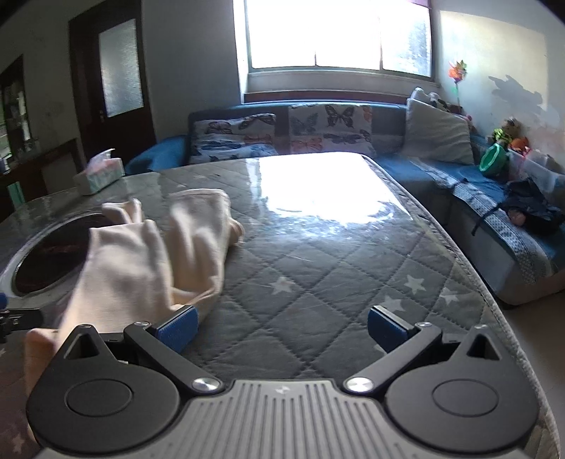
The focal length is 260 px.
Query: i need the depth for the surface at (455,138)
Give it in centimetres. Say it as you would aloud.
Result: one hundred fifty-seven centimetres
Query: the depth at the surface at (426,333) (centimetres)? Say it as you would aloud.
Result: eight centimetres
Query: From this vantage point, how far off is the surface at (115,237) (centimetres)? Say it as you would aloud.
Result: twenty-six centimetres
Query: which is nearer, the surface at (398,358) or the surface at (111,109)
Result: the surface at (398,358)
